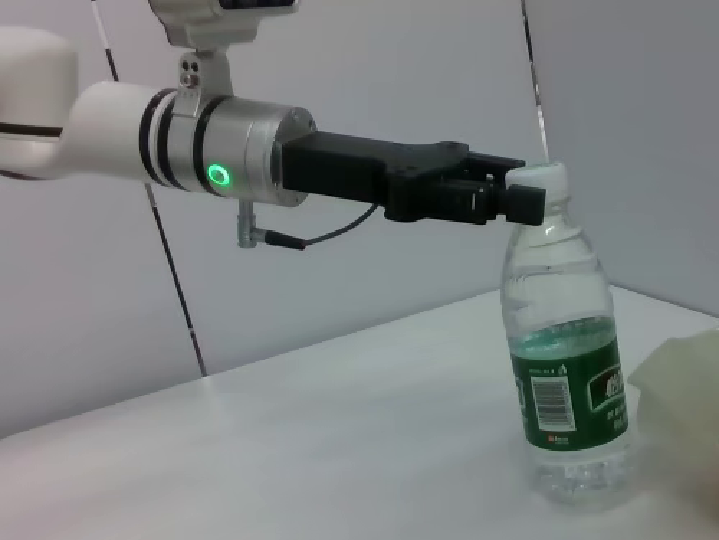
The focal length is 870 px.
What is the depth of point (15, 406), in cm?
80.1
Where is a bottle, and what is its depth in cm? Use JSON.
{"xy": [557, 304], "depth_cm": 45.8}
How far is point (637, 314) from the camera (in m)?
0.80
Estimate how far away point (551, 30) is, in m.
0.87
